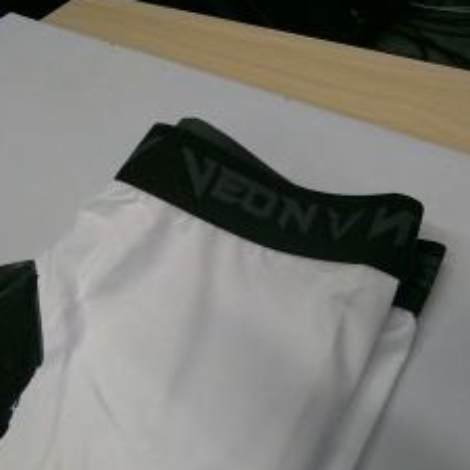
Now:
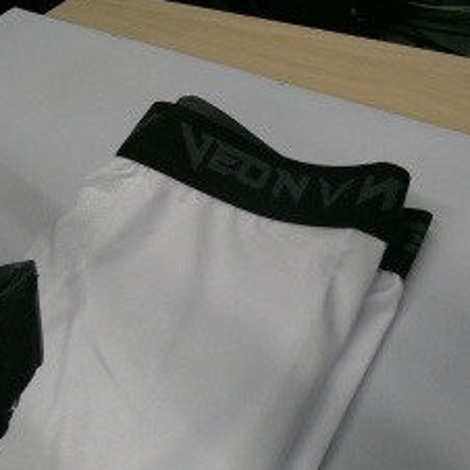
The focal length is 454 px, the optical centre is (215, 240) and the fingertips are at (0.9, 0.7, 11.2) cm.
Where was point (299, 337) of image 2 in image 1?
[309, 379]
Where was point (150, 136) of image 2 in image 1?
[151, 160]
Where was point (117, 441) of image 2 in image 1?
out of view
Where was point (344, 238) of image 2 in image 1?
[354, 274]
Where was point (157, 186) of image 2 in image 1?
[158, 213]
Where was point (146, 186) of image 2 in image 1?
[147, 213]
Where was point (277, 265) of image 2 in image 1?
[284, 300]
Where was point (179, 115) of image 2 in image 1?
[181, 138]
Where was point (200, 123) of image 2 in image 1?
[203, 148]
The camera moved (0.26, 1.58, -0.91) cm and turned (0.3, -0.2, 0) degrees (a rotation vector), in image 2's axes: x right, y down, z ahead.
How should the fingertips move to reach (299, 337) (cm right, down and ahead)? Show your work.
Same point in image 1: (309, 379)
Lens distortion: small
Corrected for the turn = (309, 379) rotated by (-0.3, 0.2, 0) degrees = (311, 382)
Parallax in y = 382 − 337 = 45 px
Pixels from centre = 382 − 240 = 142 px
Depth = (focal length × move down − pixels from centre × move ahead) ÷ parallax = (454 × 1.58 − 142 × (-0.91)) ÷ 45 = (717.32 − (-129.22)) ÷ 45 = 846.54 ÷ 45 = 18.8 cm
Right of the camera = (x − centre x) × depth ÷ focal length = (299 − 215) × 18.8 ÷ 454 = 3.5 cm
Down from the camera = (y − centre y) × depth ÷ focal length = (337 − 240) × 18.8 ÷ 454 = 4.0 cm
Offset = (right, down, depth) − fingertips = (3.5, 4.0, 18.8) − (0.9, 0.7, 11.2) = (2.6, 3.3, 7.6) cm
Would closing now pinch that exact spot? no
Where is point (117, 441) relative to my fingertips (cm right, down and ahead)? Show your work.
Same point in image 1: out of view, so can't triangulate
Estimated depth ≈ 18.2 cm
Right of the camera = (x − centre x) × depth ÷ focal length = (117 − 215) × 18.2 ÷ 454 = -3.9 cm
Down from the camera = (y − centre y) × depth ÷ focal length = (441 − 240) × 18.2 ÷ 454 = 8.1 cm
Offset = (right, down, depth) − fingertips = (-3.9, 8.1, 18.2) − (0.9, 0.7, 11.2) = (-4.8, 7.4, 7.0) cm
Would closing now pinch that exact spot? no
